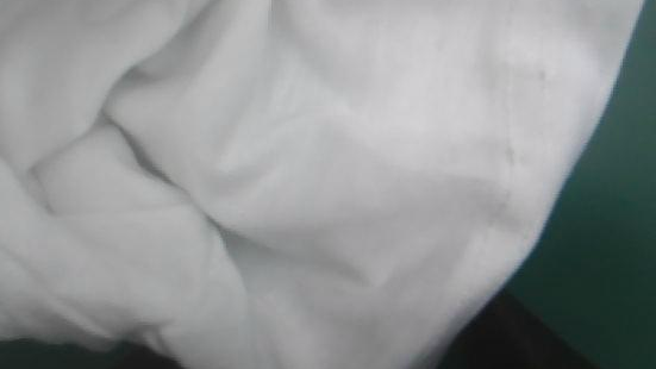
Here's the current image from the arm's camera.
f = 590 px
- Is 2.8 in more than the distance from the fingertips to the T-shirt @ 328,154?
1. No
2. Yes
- 2
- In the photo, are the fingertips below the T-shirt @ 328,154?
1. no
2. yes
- 2
